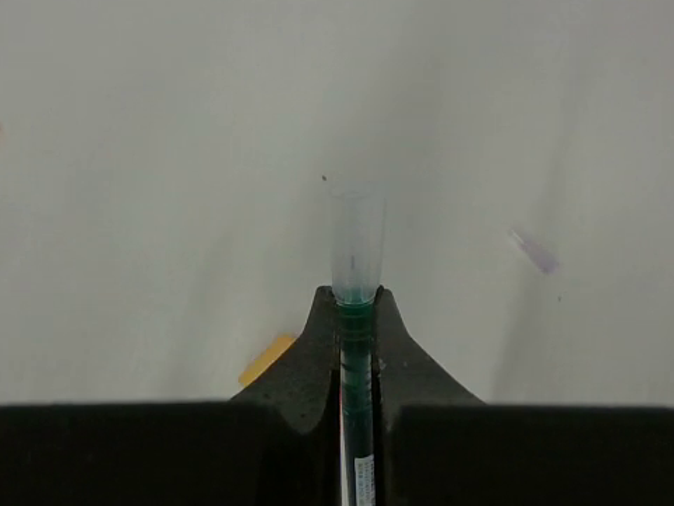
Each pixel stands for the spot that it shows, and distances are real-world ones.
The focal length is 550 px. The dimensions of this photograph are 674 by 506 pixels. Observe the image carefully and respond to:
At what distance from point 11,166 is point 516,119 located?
0.36 meters

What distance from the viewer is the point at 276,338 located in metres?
0.34

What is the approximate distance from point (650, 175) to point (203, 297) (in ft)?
0.98

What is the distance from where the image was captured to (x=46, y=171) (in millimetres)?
399

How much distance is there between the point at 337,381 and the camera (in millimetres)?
90

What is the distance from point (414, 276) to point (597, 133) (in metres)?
0.15

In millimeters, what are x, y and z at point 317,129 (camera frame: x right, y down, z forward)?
(-13, -86, 378)

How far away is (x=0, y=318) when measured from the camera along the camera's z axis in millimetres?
377

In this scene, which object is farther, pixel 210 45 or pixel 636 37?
pixel 210 45

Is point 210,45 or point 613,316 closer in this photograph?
point 613,316

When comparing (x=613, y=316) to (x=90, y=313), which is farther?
(x=90, y=313)

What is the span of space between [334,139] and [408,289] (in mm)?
115

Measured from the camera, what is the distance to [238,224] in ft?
1.21

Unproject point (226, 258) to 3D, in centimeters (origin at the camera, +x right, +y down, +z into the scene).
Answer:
(-7.2, 0.3, 36.4)

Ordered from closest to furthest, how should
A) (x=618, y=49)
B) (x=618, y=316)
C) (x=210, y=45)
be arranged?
(x=618, y=316), (x=618, y=49), (x=210, y=45)

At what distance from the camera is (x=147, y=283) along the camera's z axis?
36.8 cm

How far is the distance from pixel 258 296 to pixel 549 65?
0.829 ft

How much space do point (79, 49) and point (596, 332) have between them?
421mm

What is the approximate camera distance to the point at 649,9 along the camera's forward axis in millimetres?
366

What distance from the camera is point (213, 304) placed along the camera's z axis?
35.8 centimetres

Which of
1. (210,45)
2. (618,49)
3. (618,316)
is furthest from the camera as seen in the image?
(210,45)

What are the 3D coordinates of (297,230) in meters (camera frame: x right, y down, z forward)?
(-0.025, -0.015, 0.362)

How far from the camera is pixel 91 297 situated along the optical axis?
371 millimetres
